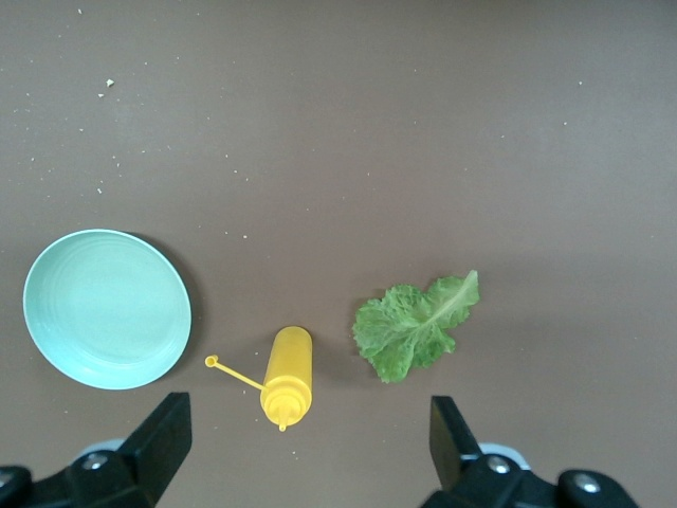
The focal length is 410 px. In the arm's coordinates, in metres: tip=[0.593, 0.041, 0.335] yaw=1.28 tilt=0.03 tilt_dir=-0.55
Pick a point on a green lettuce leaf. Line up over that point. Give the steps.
Green lettuce leaf: at (400, 328)
Where the gripper would land: (331, 263)
Error right in the picture ≈ 0.081 m
Error up in the picture ≈ -0.077 m
Picture right, in the arm's axes = (cos(yaw), sin(yaw)) = (cos(1.28), sin(1.28)) = (0.287, 0.958)
Picture up, in the arm's axes = (-sin(yaw), cos(yaw)) = (-0.958, 0.287)
Move = error right × picture right + error up × picture up = 0.081 × (0.287, 0.958) + (-0.077) × (-0.958, 0.287) = (0.097, 0.055) m
Goal = tip + move = (0.593, 0.041) + (0.097, 0.055) = (0.690, 0.096) m
Length of the move = √(0.097² + 0.055²) = 0.112 m
Already lined up (within 0.02 m)? 0.112 ≥ 0.02, so no
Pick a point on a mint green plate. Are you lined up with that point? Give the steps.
Mint green plate: at (107, 304)
Where the gripper would land: (331, 263)
Error right in the picture ≈ -0.279 m
Error up in the picture ≈ -0.048 m
Picture right, in the arm's axes = (cos(yaw), sin(yaw)) = (cos(1.28), sin(1.28)) = (0.287, 0.958)
Picture up, in the arm's axes = (-sin(yaw), cos(yaw)) = (-0.958, 0.287)
Move = error right × picture right + error up × picture up = -0.279 × (0.287, 0.958) + (-0.048) × (-0.958, 0.287) = (-0.034, -0.281) m
Goal = tip + move = (0.593, 0.041) + (-0.034, -0.281) = (0.559, -0.240) m
Length of the move = √((-0.034)² + (-0.281)²) = 0.283 m
Lined up (within 0.02 m)? 0.283 ≥ 0.02, so no
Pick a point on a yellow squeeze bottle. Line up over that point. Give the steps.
Yellow squeeze bottle: at (286, 388)
Where the gripper would land: (331, 263)
Error right in the picture ≈ -0.039 m
Error up in the picture ≈ -0.089 m
Picture right, in the arm's axes = (cos(yaw), sin(yaw)) = (cos(1.28), sin(1.28)) = (0.287, 0.958)
Picture up, in the arm's axes = (-sin(yaw), cos(yaw)) = (-0.958, 0.287)
Move = error right × picture right + error up × picture up = -0.039 × (0.287, 0.958) + (-0.089) × (-0.958, 0.287) = (0.074, -0.063) m
Goal = tip + move = (0.593, 0.041) + (0.074, -0.063) = (0.667, -0.022) m
Length of the move = √(0.074² + (-0.063)²) = 0.097 m
Already lined up (within 0.02 m)? 0.097 ≥ 0.02, so no
